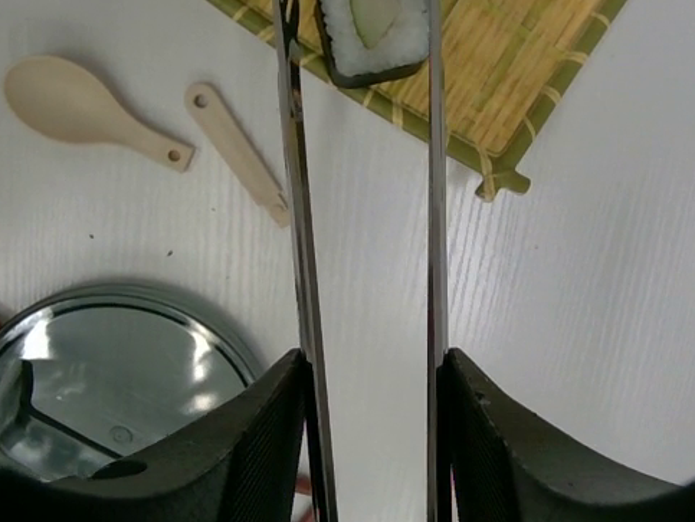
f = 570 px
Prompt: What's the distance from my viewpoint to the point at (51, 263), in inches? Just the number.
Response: 10.6

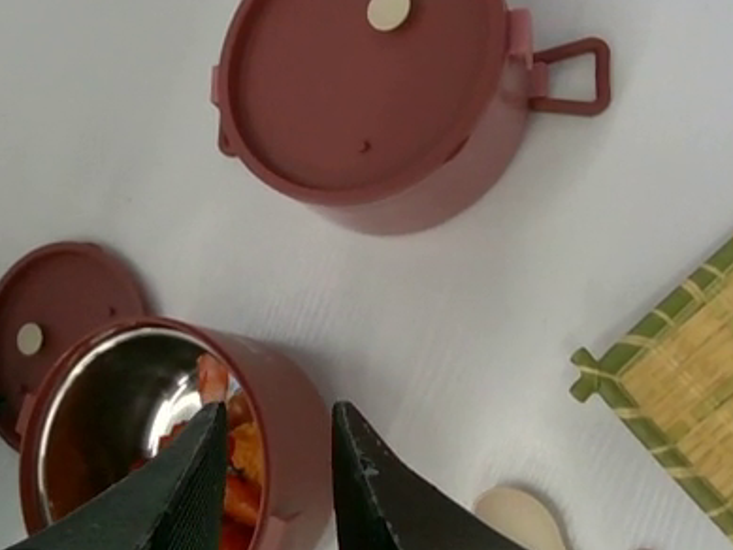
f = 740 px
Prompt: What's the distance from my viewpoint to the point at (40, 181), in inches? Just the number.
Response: 20.0

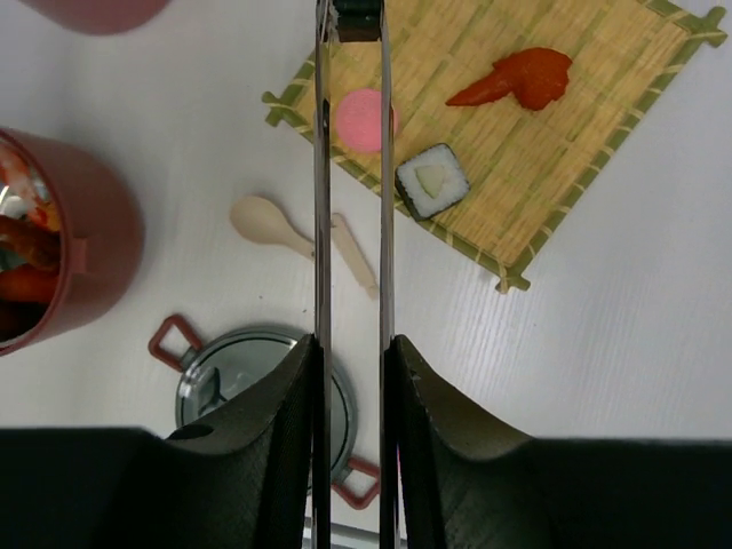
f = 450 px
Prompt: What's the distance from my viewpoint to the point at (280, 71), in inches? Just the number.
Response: 12.8

